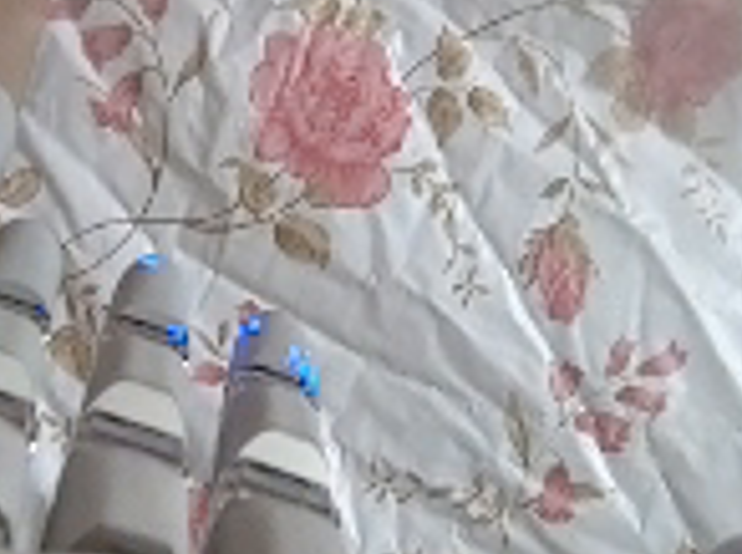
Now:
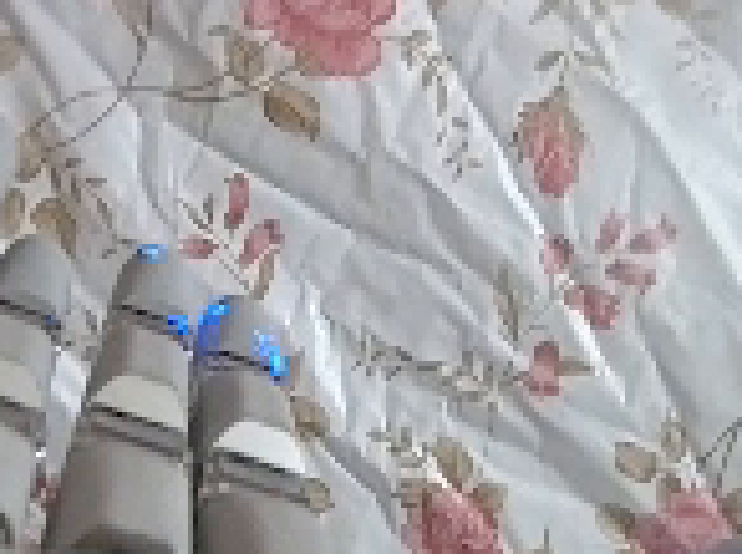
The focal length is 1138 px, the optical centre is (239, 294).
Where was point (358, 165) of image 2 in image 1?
[367, 292]
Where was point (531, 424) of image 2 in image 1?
[544, 549]
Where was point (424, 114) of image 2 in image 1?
[432, 242]
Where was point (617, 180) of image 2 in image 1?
[624, 305]
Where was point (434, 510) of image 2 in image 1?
out of view
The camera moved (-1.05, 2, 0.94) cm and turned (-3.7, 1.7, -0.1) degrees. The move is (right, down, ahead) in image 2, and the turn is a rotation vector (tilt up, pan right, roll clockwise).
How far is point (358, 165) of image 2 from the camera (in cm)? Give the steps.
Match in image 1: (367, 292)
Lens distortion: small, but non-square pixels can throw off triangulation
Estimated depth: about 52.7 cm
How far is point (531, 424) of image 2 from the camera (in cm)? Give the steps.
Match in image 1: (544, 549)
Lens distortion: small, but non-square pixels can throw off triangulation
Estimated depth: about 53.7 cm
